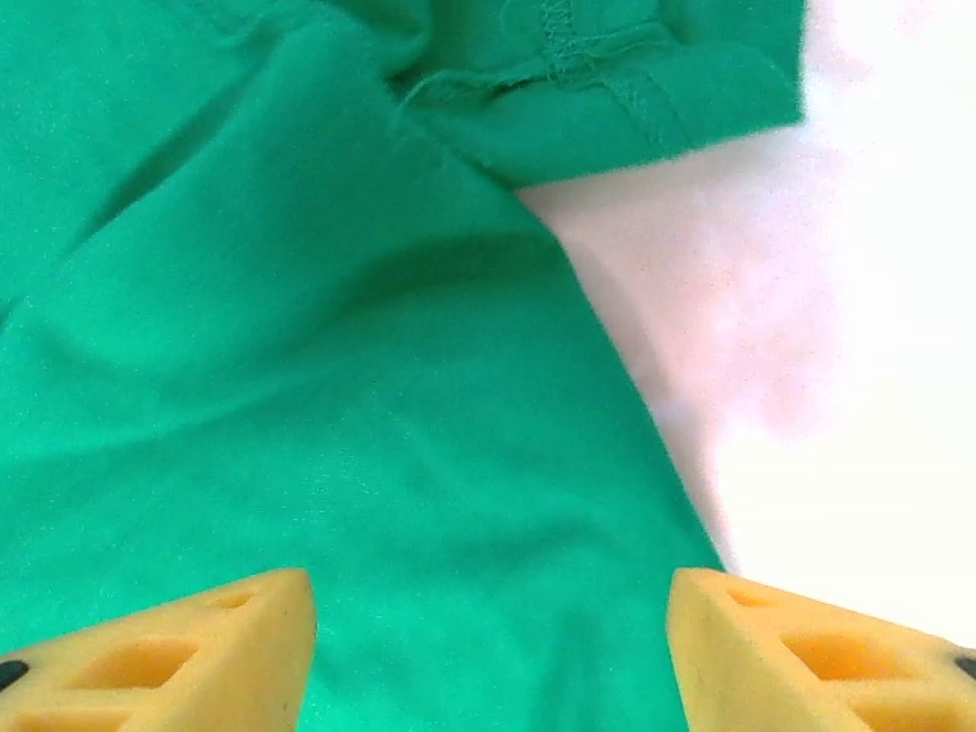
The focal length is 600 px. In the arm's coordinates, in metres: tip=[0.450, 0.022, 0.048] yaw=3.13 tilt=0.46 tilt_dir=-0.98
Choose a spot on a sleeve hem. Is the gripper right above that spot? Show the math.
Sleeve hem: pixel (610, 92)
Where the gripper would land: (534, 529)
Gap right in the image: about 0.016 m
Gap up in the image: about 0.085 m
Image right, in the arm's axes = (cos(yaw), sin(yaw)) = (cos(3.13), sin(3.13)) = (-1.000, 0.012)
Image up, in the arm's axes = (-sin(yaw), cos(yaw)) = (-0.012, -1.000)
Move = gap right * image right + gap up * image up = 0.016 * (-1.000, 0.012) + 0.085 * (-0.012, -1.000) = (-0.017, -0.085) m
New position = tip + move = (0.450, 0.022) + (-0.017, -0.085) = (0.433, -0.063) m
Distance to move = sqrt((-0.017)^2 + (-0.085)^2) = 0.087 m
Lined up (within 0.02 m)? 0.087 >= 0.02, so no
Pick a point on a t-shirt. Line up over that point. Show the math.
T-shirt: pixel (305, 382)
Where the gripper would land: (534, 529)
Gap right in the image: about -0.050 m
Gap up in the image: about 0.030 m
Image right, in the arm's axes = (cos(yaw), sin(yaw)) = (cos(3.13), sin(3.13)) = (-1.000, 0.012)
Image up, in the arm's axes = (-sin(yaw), cos(yaw)) = (-0.012, -1.000)
Move = gap right * image right + gap up * image up = -0.050 * (-1.000, 0.012) + 0.030 * (-0.012, -1.000) = (0.050, -0.031) m
New position = tip + move = (0.450, 0.022) + (0.050, -0.031) = (0.500, -0.009) m
Distance to move = sqrt(0.050^2 + (-0.031)^2) = 0.059 m
Lined up before moving (within 0.02 m)? 0.059 >= 0.02, so no
